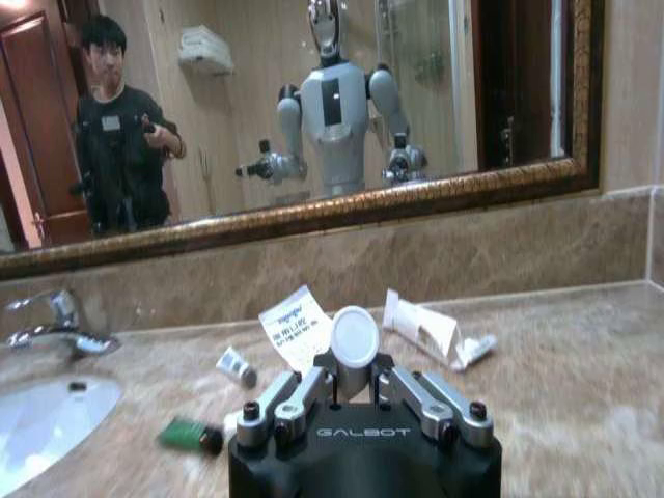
1. Say whether pixel (467, 197) is located less than 0.9 meters from the camera that shot this. (Y/N)
Y
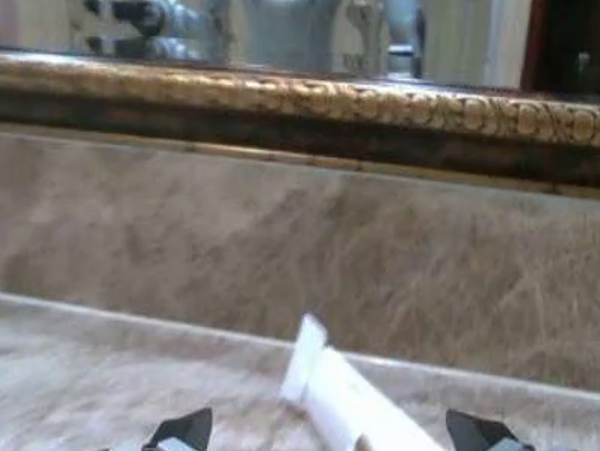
2. Say whether pixel (12, 215) is located less than 0.8 meters from the camera that shot this. (Y/N)
Y
